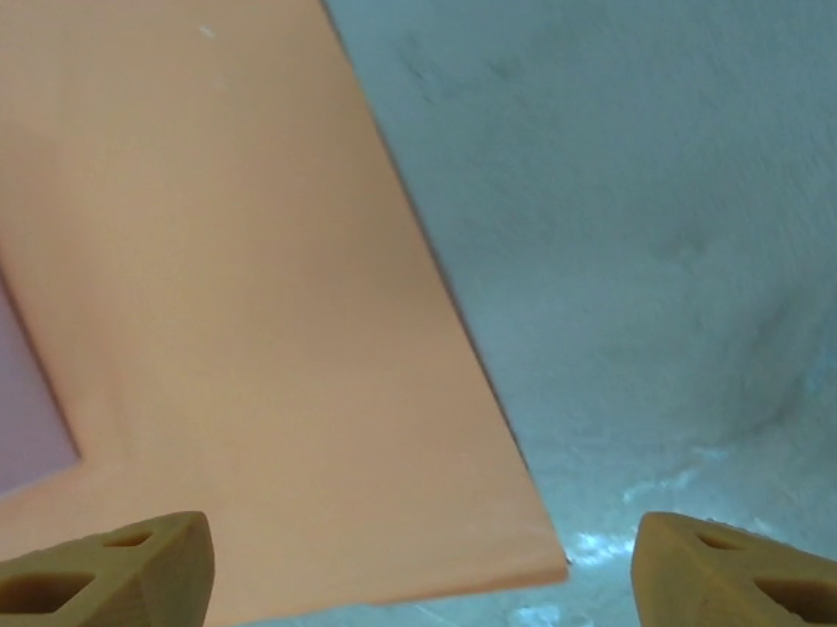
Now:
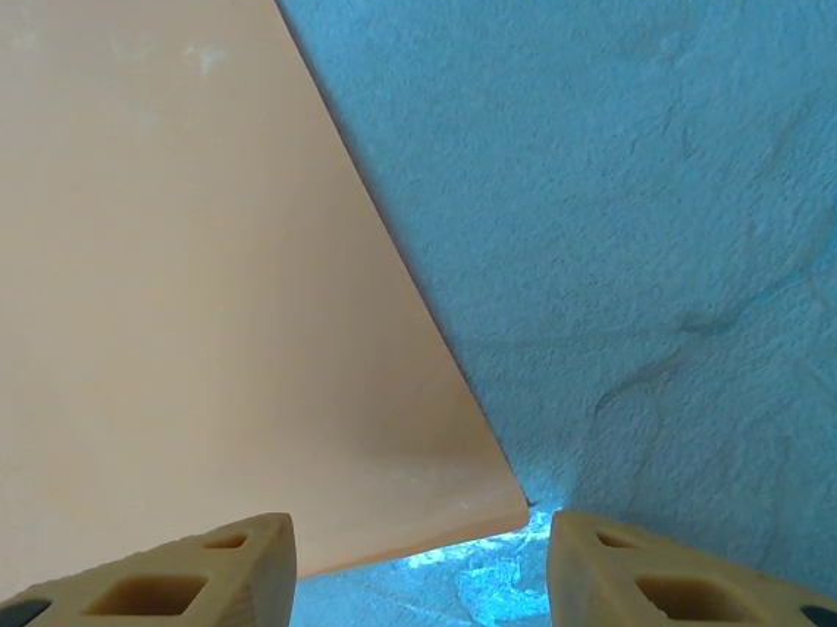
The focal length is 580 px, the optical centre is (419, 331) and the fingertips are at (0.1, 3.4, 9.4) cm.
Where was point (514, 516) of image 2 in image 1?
[555, 572]
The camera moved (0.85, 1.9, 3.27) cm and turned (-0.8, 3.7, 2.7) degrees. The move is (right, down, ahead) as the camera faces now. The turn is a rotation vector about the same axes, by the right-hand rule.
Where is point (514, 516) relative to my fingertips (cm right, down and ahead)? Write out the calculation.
Same point in image 1: (555, 572)
Lens distortion: small
Corrected for the turn = (555, 572) rotated by (0.8, -3.7, -2.7) degrees = (526, 554)
Parallax in y = 554 - 516 = 38 px
Pixels from centre = 554 - 331 = 223 px
Depth = (focal length * move down - pixels from centre * move ahead) / parallax = (580 * 1.9 - 223 * 3.27) / 38 = (1102 - 729.21) / 38 = 372.79 / 38 = 9.8 cm
Right of the camera = (x - centre x) * depth / focal length = (514 - 419) * 9.8 / 580 = 1.6 cm
Down from the camera = (y - centre y) * depth / focal length = (516 - 331) * 9.8 / 580 = 3.1 cm
From the fingertips = (right, down, depth) - fingertips = (1.6, 3.1, 9.8) - (0.1, 3.4, 9.4) = (1.5, -0.3, 0.4) cm
Between the fingers? yes
